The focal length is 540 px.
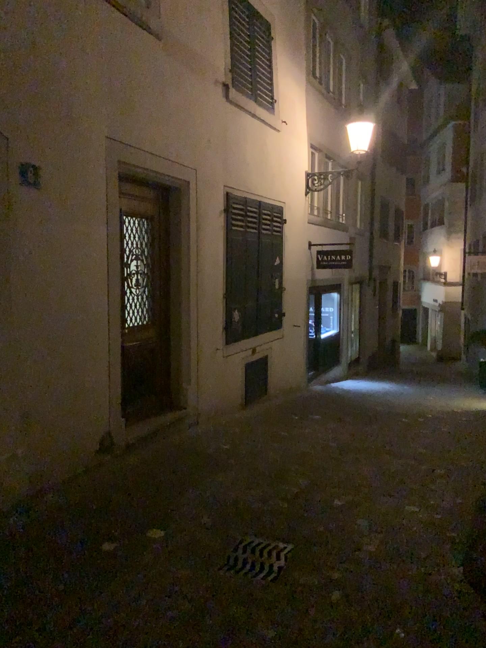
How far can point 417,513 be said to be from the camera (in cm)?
386

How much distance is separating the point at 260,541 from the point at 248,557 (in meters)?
0.20

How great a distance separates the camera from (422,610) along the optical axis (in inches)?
106

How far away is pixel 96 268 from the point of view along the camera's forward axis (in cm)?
462

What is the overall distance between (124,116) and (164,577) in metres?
3.80

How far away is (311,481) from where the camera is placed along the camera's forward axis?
14.9 feet

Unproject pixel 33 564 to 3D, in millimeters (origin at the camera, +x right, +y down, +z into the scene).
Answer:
(-1213, 1436, 3121)

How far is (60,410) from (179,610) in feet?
6.77

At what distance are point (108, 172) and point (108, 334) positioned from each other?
143cm

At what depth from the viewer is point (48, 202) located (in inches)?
157

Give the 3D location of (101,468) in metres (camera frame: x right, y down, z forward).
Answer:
(-1.20, 1.29, 4.60)

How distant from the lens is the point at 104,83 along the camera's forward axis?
4.56m

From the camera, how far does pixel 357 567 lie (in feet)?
10.3

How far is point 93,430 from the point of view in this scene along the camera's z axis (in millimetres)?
4750

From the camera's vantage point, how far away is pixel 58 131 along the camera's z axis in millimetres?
4066

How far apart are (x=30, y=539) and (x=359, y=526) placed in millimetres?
2146

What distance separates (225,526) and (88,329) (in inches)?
78.4

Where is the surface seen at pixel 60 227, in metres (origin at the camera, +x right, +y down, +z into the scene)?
(-1.40, -0.69, 4.15)
